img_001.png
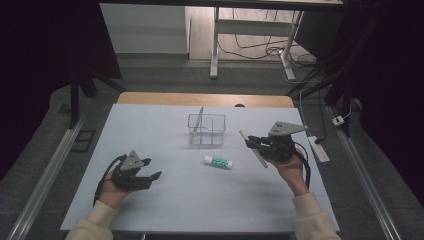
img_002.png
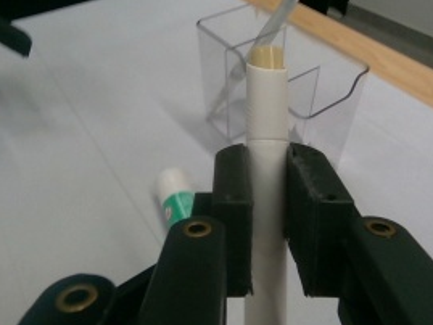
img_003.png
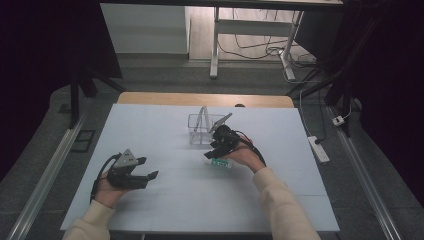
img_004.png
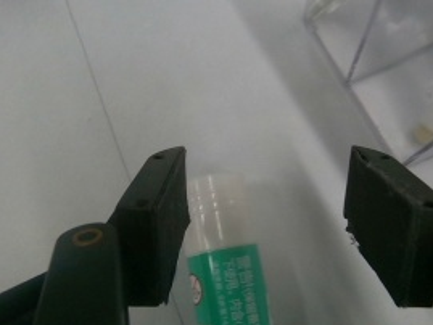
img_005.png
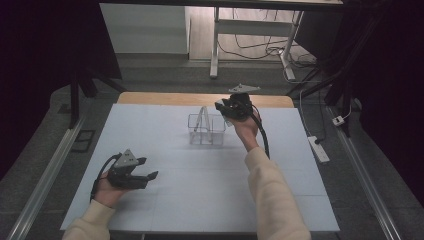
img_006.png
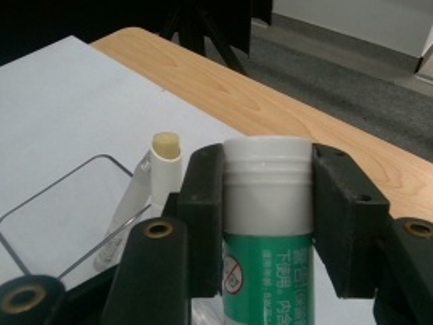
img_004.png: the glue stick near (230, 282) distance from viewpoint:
0.110 metres
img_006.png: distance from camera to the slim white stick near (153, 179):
0.140 metres
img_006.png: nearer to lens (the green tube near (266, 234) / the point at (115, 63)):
The green tube near (266, 234)
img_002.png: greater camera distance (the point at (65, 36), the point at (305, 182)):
The point at (65, 36)
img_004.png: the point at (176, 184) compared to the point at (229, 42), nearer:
The point at (176, 184)
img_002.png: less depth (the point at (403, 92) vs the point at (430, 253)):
The point at (430, 253)
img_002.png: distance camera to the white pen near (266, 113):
0.092 metres
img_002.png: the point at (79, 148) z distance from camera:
0.331 metres
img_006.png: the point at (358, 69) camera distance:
1.472 metres
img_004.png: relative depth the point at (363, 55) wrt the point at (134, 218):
0.074 metres
